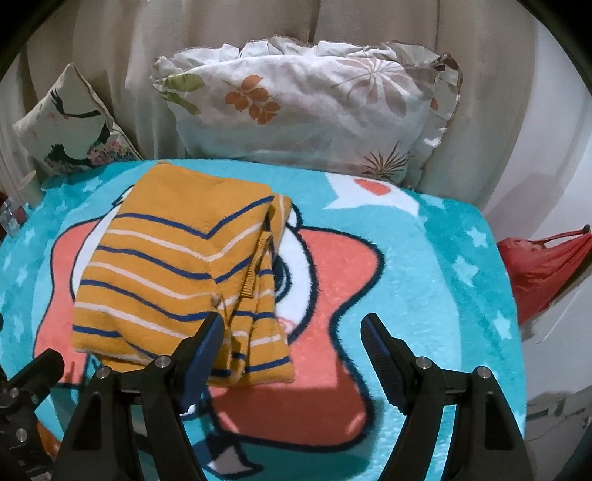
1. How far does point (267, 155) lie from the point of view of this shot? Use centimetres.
35
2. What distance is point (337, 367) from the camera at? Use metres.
0.19
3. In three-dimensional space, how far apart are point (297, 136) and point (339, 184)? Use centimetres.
10
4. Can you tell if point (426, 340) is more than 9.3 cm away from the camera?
Yep
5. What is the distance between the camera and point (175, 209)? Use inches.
8
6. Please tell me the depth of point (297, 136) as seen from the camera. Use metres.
0.31
